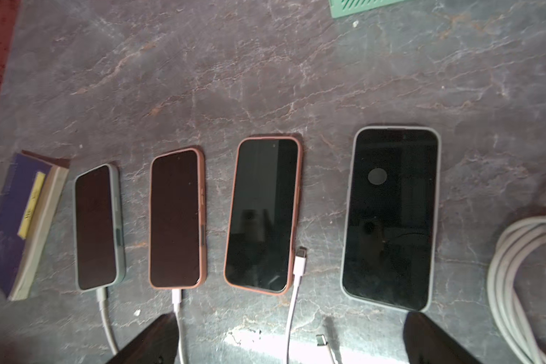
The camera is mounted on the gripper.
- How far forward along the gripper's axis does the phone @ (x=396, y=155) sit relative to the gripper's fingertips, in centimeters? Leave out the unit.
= 15
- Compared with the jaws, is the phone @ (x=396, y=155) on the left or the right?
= right
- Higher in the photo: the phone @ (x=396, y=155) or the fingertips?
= the phone @ (x=396, y=155)
